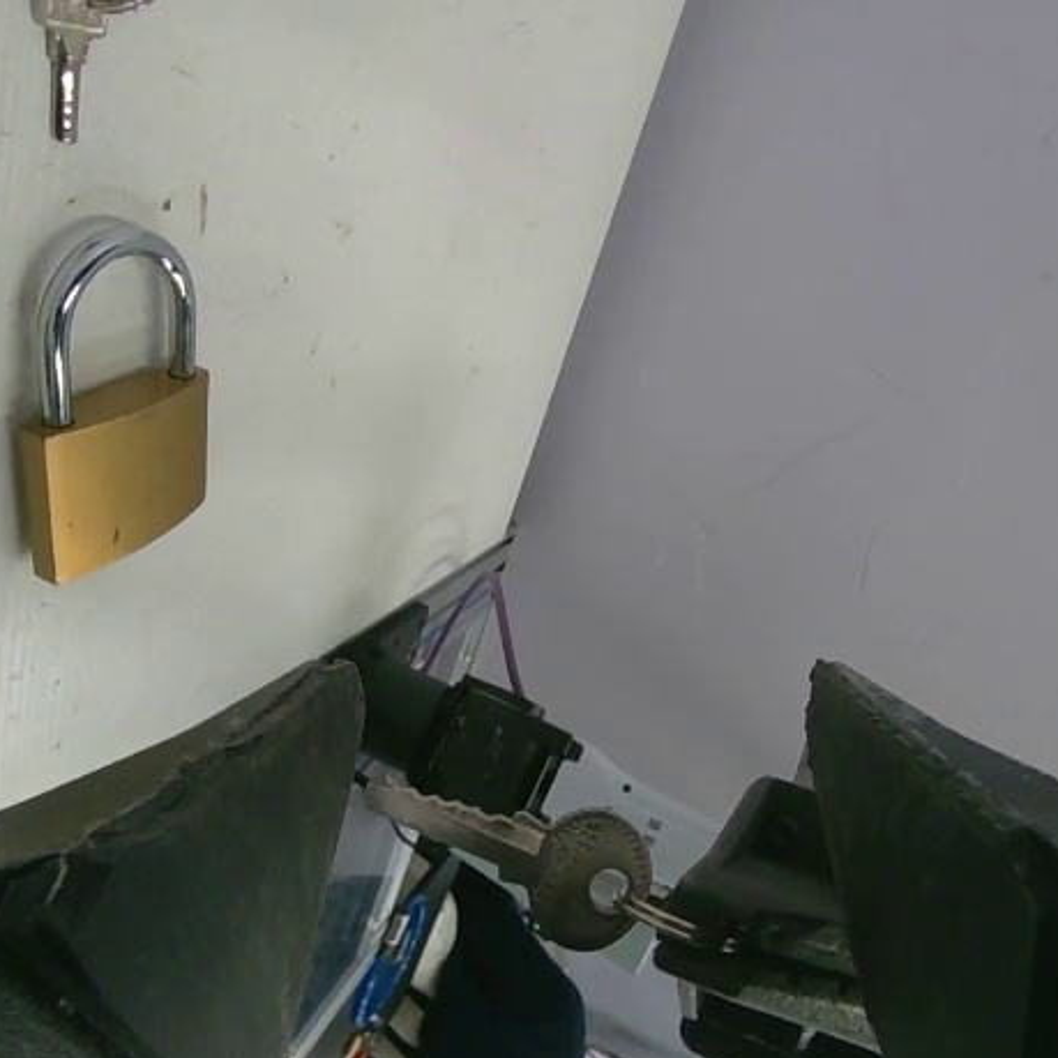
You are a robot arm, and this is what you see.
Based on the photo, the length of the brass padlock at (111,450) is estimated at 0.101 meters.
